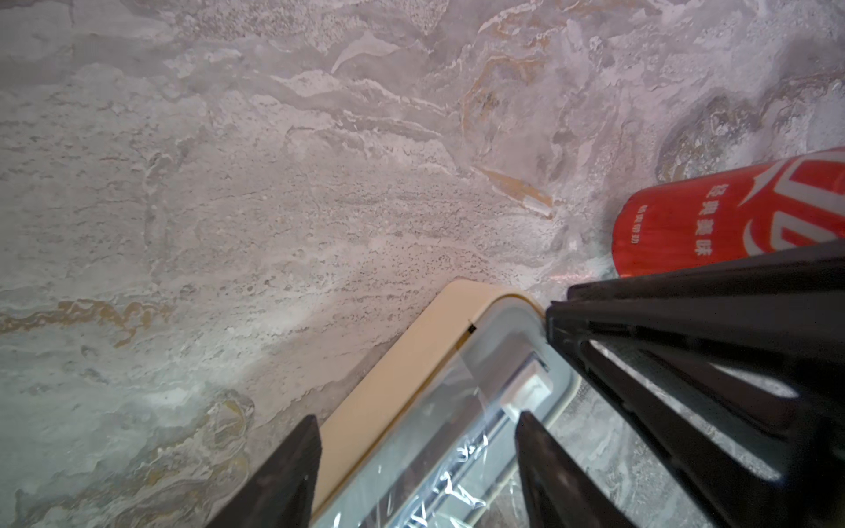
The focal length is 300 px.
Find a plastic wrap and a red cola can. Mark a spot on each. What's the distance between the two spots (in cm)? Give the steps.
Plastic wrap: at (429, 479), depth ≈ 10.5 cm
Red cola can: at (767, 207), depth ≈ 11.4 cm
Gap across the image ≈ 16.0 cm
Depth gap = 11.4 - 10.5 = 0.9 cm
Total distance = sqrt(gap across the image^2 + depth gap^2) = sqrt(16.0^2 + 0.9^2) = 16.0 cm
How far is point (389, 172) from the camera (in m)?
0.162
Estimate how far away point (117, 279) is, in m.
0.137
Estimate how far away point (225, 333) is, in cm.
14.7
